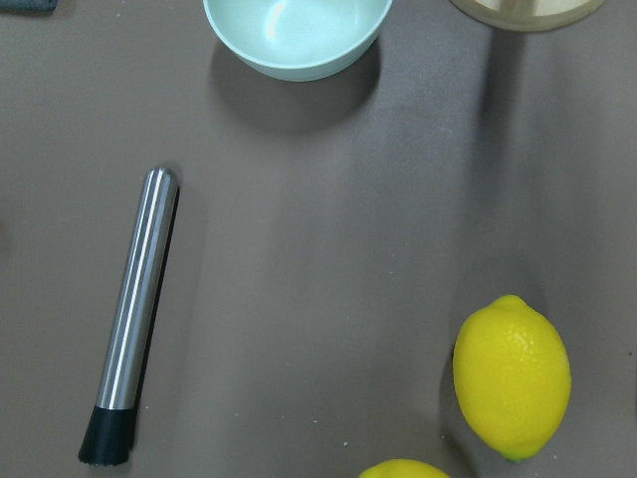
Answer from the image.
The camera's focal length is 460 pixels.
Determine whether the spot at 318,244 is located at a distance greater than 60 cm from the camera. No.
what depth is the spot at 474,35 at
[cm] Around 35.3 cm.
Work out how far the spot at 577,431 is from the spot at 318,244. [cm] Around 21.1 cm.
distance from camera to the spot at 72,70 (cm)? Around 38.6 cm.
